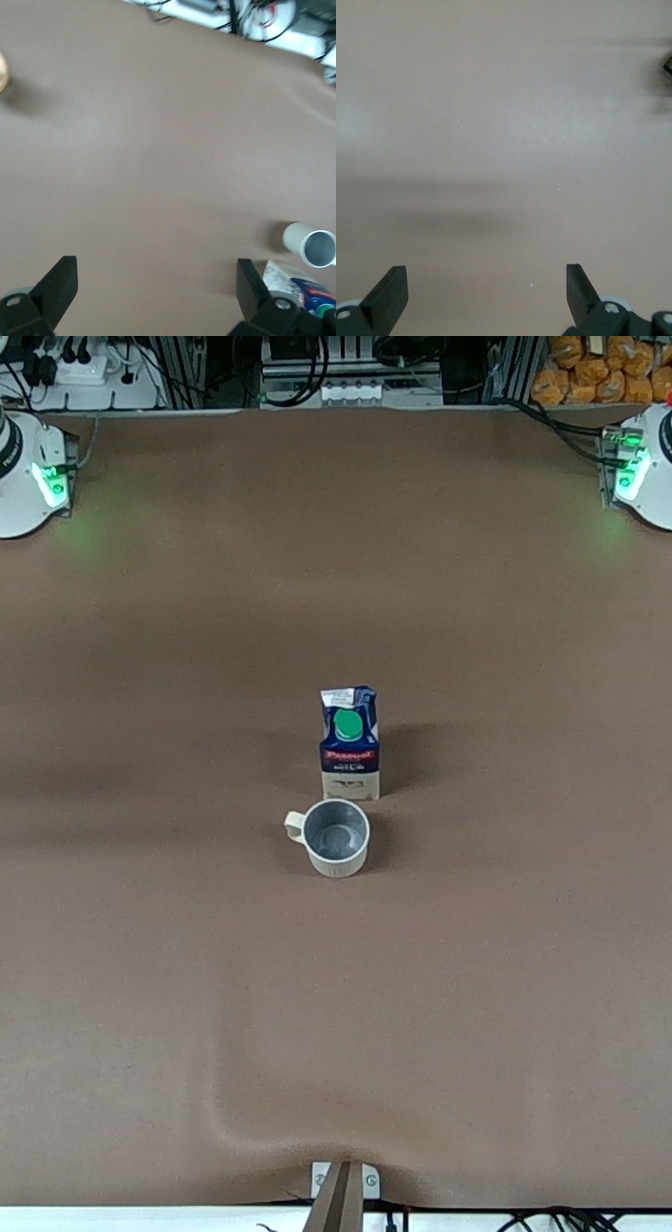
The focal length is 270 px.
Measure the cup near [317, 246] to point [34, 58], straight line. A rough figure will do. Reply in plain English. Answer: The direct distance between the cup near [317, 246] and point [34, 58] works out to 805 mm.
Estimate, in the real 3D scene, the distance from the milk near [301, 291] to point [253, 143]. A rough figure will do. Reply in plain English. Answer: The distance of the milk near [301, 291] from point [253, 143] is about 337 mm.
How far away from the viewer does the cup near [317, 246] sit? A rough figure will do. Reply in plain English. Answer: The distance between the lens and the cup near [317, 246] is 637 mm.
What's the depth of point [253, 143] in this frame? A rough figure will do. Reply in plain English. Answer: The image puts point [253, 143] at a depth of 659 mm.
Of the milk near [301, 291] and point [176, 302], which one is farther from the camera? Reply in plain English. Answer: Depth comparison of point [176, 302] and the milk near [301, 291]: the farther is point [176, 302].
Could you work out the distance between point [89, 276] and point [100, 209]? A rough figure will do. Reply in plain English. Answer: A straight line from point [89, 276] to point [100, 209] would be 166 mm long.
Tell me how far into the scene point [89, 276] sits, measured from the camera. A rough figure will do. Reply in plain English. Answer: Judging by eye, point [89, 276] is 654 mm from the camera.
